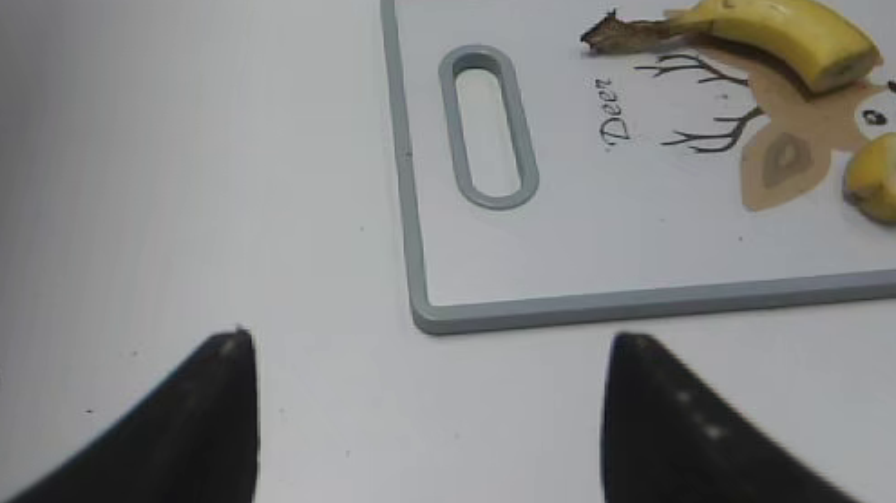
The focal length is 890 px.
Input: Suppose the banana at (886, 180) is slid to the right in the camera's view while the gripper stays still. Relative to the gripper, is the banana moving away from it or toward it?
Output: away from it
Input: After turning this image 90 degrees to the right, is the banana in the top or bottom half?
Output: bottom
